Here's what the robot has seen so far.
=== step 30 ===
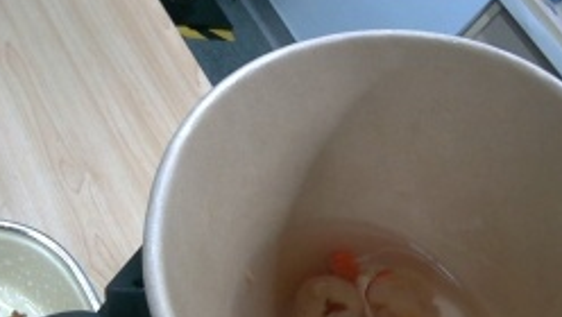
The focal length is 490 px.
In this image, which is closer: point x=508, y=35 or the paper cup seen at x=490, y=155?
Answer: paper cup seen at x=490, y=155
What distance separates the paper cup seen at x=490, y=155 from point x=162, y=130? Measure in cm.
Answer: 41.6
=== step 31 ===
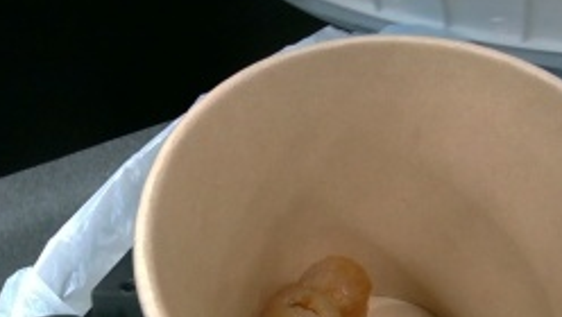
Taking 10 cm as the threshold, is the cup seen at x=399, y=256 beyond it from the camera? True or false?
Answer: True.
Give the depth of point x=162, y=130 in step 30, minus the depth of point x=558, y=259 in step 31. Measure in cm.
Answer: 39.5
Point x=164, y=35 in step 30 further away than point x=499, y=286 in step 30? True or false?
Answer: True.
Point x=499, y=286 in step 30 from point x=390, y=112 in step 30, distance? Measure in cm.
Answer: 4.6
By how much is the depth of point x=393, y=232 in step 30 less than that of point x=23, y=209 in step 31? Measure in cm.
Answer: 140.5
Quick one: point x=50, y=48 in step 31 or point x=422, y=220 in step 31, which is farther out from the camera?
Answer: point x=50, y=48 in step 31
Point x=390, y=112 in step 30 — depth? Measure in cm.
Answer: 10.0
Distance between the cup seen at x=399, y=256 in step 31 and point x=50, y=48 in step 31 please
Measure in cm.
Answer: 103.6
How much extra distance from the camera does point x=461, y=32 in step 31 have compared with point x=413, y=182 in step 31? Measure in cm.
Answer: 8.3
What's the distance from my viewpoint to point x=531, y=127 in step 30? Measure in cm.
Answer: 8.4
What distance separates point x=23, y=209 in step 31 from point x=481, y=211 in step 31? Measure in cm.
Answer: 164.0
